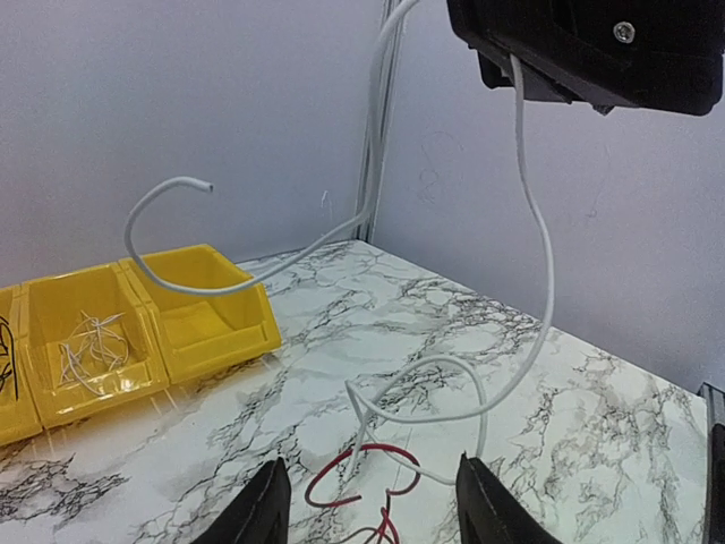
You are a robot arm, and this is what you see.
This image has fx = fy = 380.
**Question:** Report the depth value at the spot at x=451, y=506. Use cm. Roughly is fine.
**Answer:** Around 25 cm

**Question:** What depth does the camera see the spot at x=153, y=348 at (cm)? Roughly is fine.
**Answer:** Around 29 cm

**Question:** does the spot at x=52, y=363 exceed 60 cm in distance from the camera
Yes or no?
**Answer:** No

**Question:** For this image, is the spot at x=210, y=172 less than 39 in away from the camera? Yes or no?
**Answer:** Yes

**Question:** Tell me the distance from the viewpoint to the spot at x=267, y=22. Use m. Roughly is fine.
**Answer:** Around 0.50 m

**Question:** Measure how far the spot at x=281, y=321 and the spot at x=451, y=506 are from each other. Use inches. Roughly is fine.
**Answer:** Around 12 in

